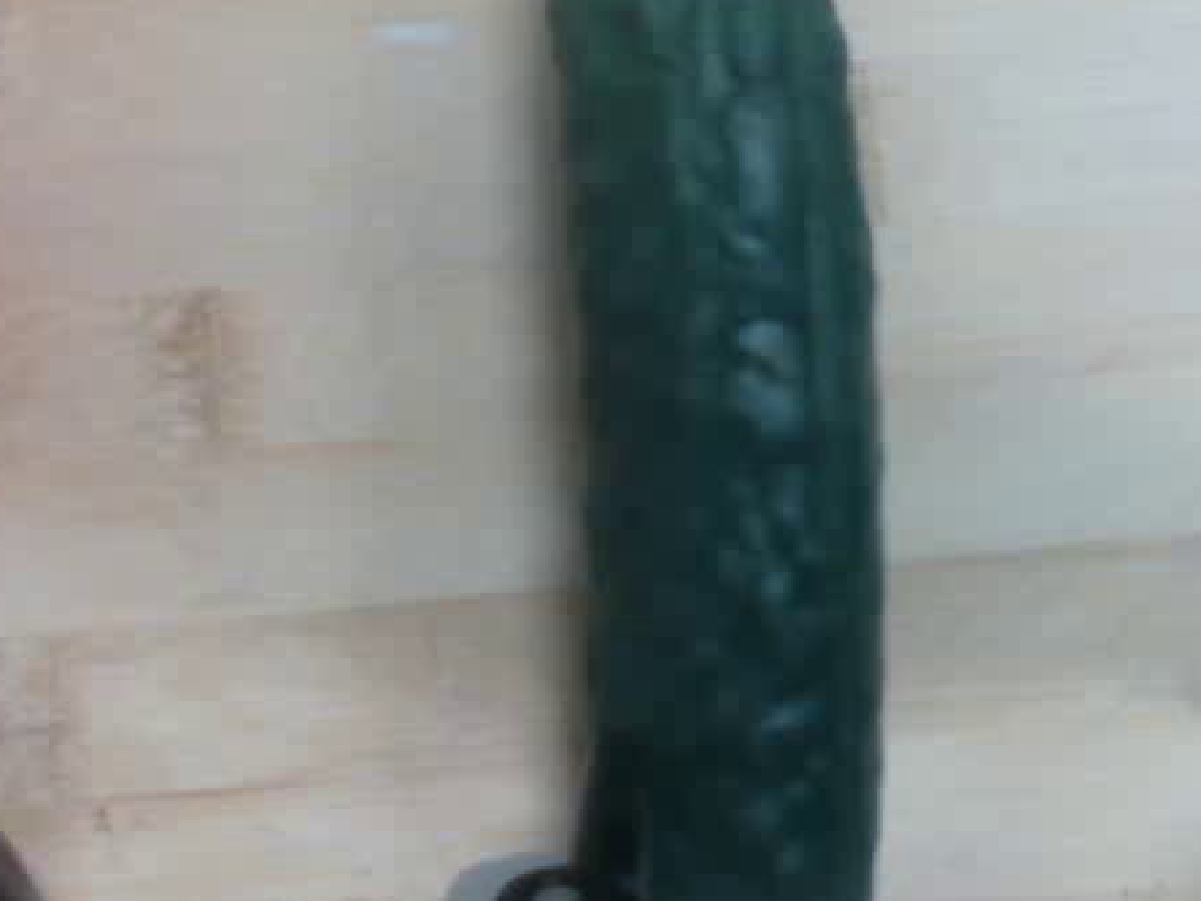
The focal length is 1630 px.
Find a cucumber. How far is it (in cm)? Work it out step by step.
Position in the image: (713, 160)
Endpoints: (588, 418), (874, 408)
Size in the image = sqrt((874 - 588)^2 + (418 - 408)^2) = 286 px
Physical size: about 3.6 cm
Distance = focal length * physical size / size in the image = 1630 * 3.6 / 286 = 20.5 cm
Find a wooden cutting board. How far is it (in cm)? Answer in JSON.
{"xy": [228, 627], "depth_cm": 23.3}
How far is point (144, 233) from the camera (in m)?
0.236
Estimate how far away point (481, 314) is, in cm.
23.4
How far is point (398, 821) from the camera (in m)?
0.232
